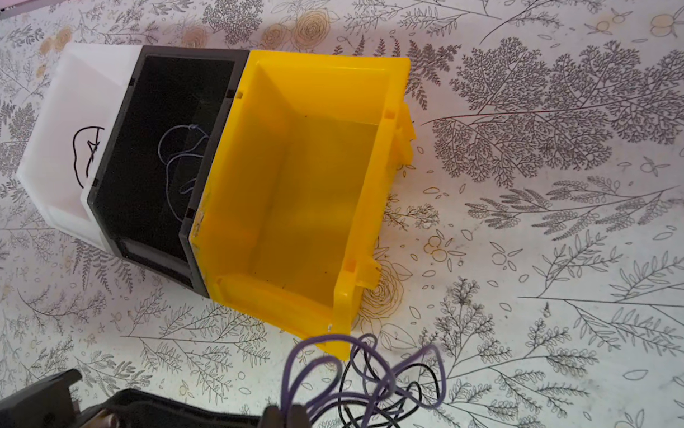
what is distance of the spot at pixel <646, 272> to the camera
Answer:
Depth: 24.9 cm.
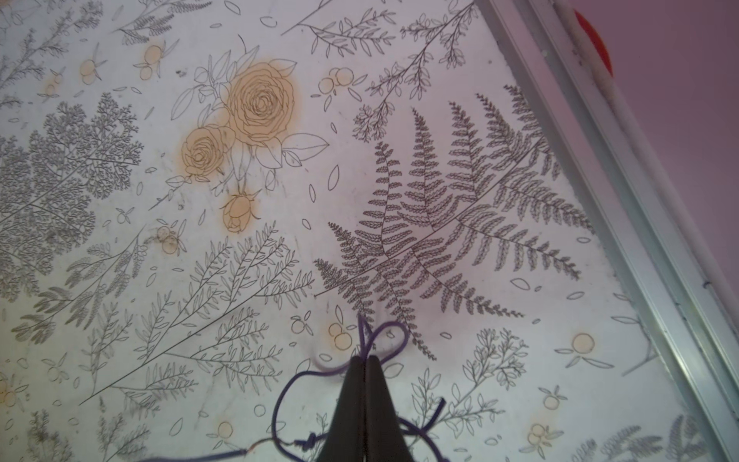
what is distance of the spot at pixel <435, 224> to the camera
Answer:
Depth: 12.4 cm.
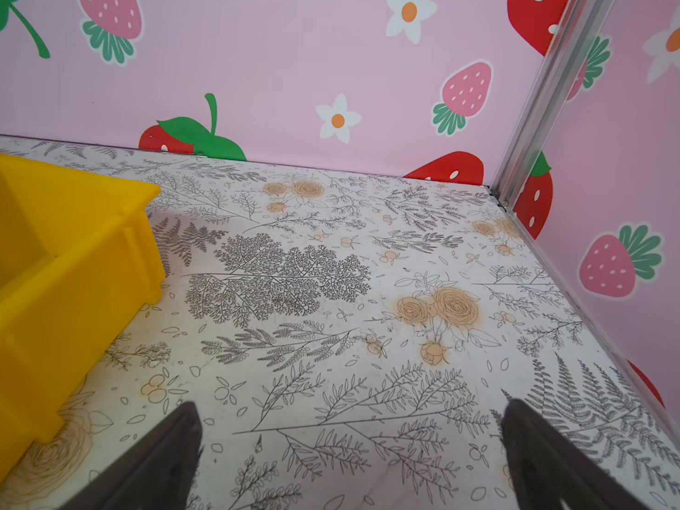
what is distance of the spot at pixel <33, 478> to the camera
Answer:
Depth: 16.1 cm.
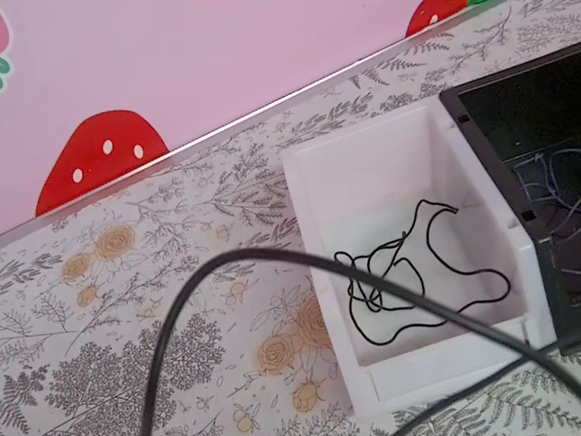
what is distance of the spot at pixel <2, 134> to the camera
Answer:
Depth: 52.8 cm.
